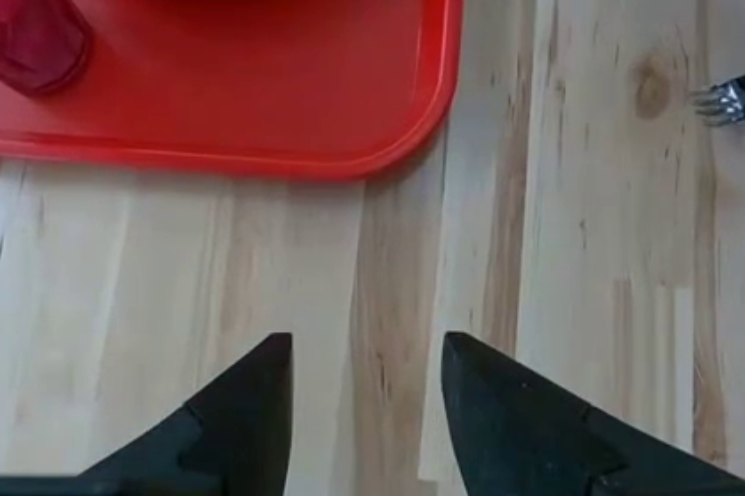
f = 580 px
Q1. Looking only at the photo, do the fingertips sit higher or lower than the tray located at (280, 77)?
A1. lower

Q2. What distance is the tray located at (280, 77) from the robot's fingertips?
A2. 27cm

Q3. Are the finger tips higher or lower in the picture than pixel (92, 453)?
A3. higher

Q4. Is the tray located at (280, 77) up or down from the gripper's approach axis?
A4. up

